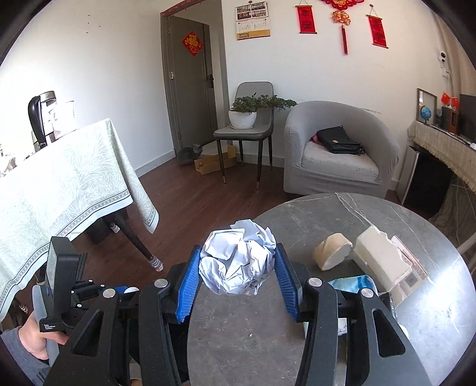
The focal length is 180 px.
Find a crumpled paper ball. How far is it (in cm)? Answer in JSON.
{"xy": [238, 264], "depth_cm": 10.1}
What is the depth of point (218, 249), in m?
0.108
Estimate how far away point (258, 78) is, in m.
1.354
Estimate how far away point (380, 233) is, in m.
0.150
